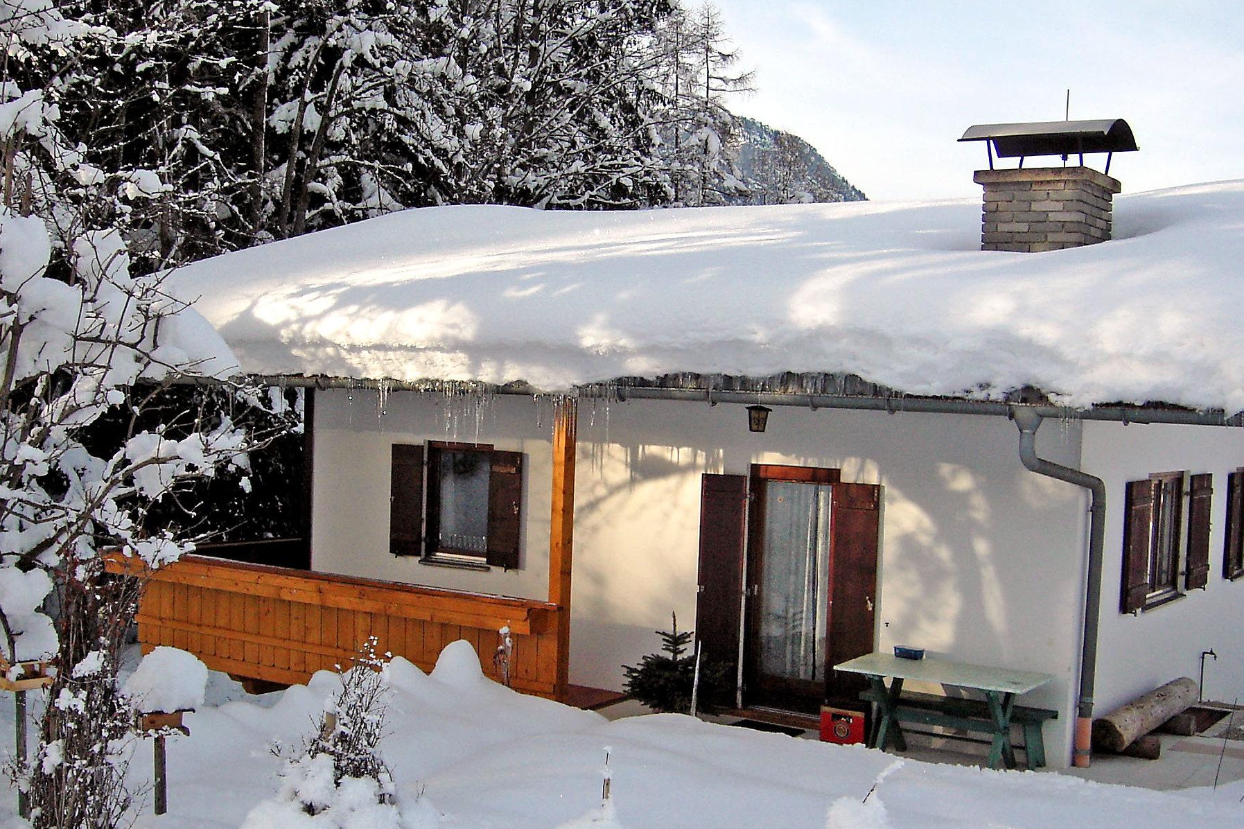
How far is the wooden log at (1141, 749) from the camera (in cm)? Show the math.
Opposite edges: (1122, 751), (1160, 755)
True size ≈ 23.9 cm
Size in pixels = √((1160 − 1122)² + (755 − 751)²) = 38 px
Focal length ≈ 1260 px
Distance from the camera = focal length × true size / size in pixels = 1260 × 23.9 / 38 = 792.5 cm
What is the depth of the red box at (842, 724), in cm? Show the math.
Opposite edges: (819, 725), (865, 724)
True size ≈ 28.1 cm
Size in pixels = √((865 − 819)² + (725 − 724)²) = 46 px
Distance from the camera = focal length × true size / size in pixels = 1260 × 28.1 / 46 = 769.7 cm
